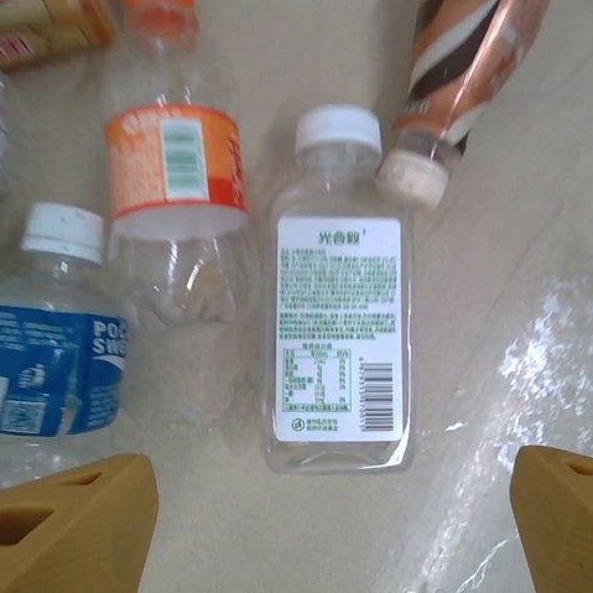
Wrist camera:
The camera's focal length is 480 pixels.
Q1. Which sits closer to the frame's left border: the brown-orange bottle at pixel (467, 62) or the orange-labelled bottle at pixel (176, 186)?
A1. the orange-labelled bottle

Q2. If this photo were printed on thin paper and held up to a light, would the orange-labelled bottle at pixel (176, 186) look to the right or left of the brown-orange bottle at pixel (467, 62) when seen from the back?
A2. right

